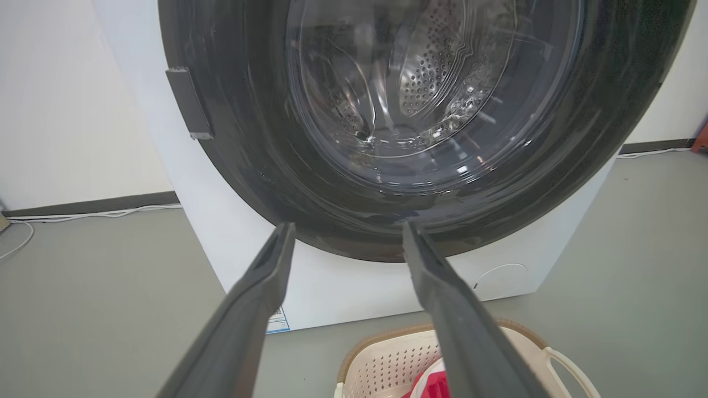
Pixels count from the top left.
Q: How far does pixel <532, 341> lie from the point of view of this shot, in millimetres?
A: 376
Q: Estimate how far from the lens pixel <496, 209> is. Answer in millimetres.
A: 367
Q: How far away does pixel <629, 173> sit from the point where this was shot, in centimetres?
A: 101.7
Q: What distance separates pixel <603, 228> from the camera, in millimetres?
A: 776
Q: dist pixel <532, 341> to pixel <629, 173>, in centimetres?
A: 109.7
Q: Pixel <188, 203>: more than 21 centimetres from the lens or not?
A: Yes
